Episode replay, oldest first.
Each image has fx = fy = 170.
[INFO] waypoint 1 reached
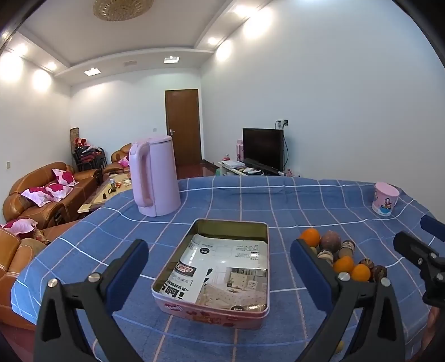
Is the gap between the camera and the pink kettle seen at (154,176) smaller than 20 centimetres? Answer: nope
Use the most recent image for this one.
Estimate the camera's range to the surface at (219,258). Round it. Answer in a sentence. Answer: I'd say 29 centimetres.
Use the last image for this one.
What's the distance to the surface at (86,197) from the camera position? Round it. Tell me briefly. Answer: 205 centimetres or so.
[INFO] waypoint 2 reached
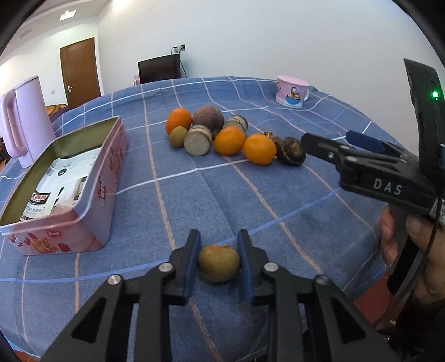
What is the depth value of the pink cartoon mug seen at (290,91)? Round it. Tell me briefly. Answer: 41 centimetres from the camera.
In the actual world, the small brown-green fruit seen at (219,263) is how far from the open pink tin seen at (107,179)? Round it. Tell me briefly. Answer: 13 centimetres
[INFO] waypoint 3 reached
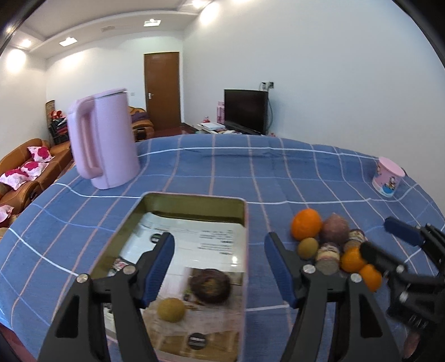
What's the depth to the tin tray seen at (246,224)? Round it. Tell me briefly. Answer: Roughly 18 centimetres.
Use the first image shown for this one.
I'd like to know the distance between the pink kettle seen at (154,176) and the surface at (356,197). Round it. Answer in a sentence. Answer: The distance is about 64 centimetres.
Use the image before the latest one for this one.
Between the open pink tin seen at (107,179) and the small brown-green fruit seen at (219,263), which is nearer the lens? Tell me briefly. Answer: The small brown-green fruit, it seems.
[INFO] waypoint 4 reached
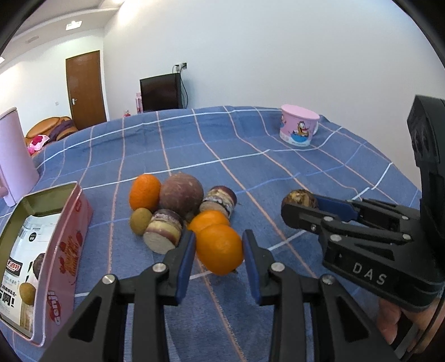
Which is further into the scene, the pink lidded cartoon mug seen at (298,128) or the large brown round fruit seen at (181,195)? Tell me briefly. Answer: Farther: the pink lidded cartoon mug
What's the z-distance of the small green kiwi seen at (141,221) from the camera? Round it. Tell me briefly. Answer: Looks like 15 centimetres.
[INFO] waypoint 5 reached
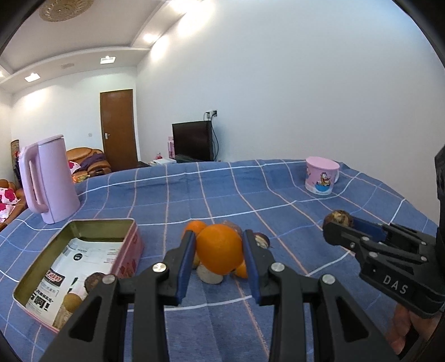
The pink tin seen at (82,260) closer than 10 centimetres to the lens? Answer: nope
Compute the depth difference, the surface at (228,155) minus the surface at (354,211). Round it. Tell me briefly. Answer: Around 141 centimetres deeper.
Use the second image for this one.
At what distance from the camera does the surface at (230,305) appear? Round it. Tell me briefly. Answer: Close to 9 centimetres.
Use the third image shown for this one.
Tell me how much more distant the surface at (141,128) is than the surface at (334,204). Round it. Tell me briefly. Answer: Around 255 centimetres, I think.
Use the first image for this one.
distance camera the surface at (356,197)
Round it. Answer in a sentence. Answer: The camera is 46 centimetres from the surface at (356,197).
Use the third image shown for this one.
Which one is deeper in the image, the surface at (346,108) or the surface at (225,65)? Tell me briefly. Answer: The surface at (225,65), by depth.
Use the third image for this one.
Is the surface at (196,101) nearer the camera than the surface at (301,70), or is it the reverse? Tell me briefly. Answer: Closer: the surface at (301,70)
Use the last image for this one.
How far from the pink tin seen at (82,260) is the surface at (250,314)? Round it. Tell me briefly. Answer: Approximately 26 centimetres.
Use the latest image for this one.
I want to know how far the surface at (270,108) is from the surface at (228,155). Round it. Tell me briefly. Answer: Approximately 67 centimetres.
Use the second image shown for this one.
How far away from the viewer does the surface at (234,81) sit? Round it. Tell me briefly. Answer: Roughly 46 centimetres from the viewpoint.
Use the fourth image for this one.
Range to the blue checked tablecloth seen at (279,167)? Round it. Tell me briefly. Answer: Estimated at 28 centimetres.
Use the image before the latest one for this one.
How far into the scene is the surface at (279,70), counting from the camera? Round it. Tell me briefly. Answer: Looks like 91 centimetres.
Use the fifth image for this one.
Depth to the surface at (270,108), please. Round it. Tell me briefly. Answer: Depth: 123 centimetres.
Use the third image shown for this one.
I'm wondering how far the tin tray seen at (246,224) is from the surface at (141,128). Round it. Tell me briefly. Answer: About 324 centimetres.
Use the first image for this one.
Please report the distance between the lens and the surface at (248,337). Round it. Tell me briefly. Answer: 14 centimetres.
